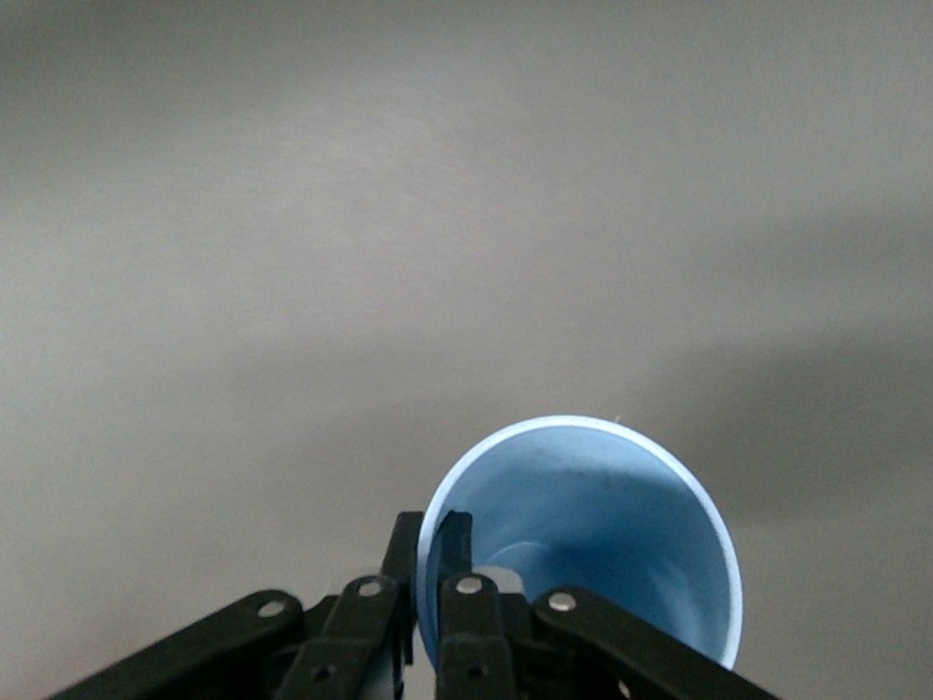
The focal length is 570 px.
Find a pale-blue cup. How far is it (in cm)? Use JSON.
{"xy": [575, 499], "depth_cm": 19.4}
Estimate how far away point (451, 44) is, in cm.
29.5
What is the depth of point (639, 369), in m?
0.316
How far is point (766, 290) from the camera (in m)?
0.286
